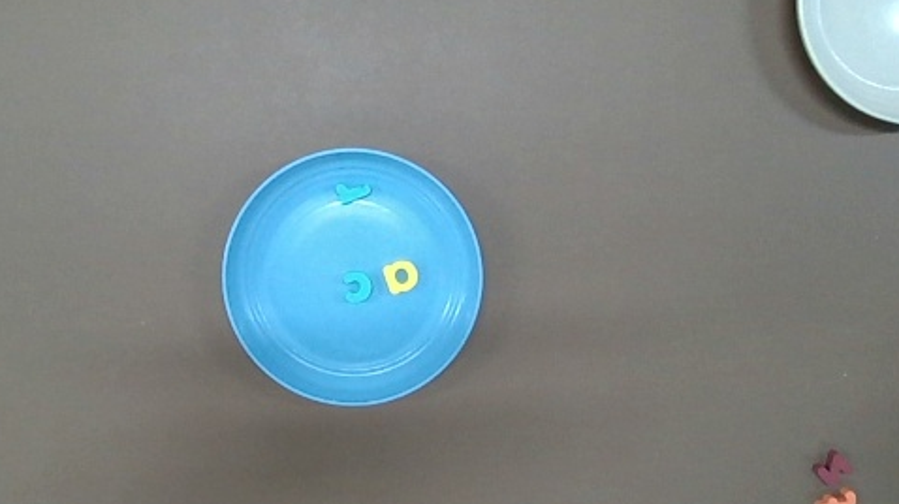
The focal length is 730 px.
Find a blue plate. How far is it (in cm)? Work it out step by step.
Position in the image: (354, 275)
Endpoints: (224, 277), (482, 277)
Size in the image = 482 − 224 = 258 px
Real size ≈ 19.6 cm
Distance from the camera = focal length × real size / size in the image = 730 × 19.6 / 258 = 55.5 cm
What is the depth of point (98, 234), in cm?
57.3
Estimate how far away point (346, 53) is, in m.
0.554
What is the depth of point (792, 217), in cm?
56.8
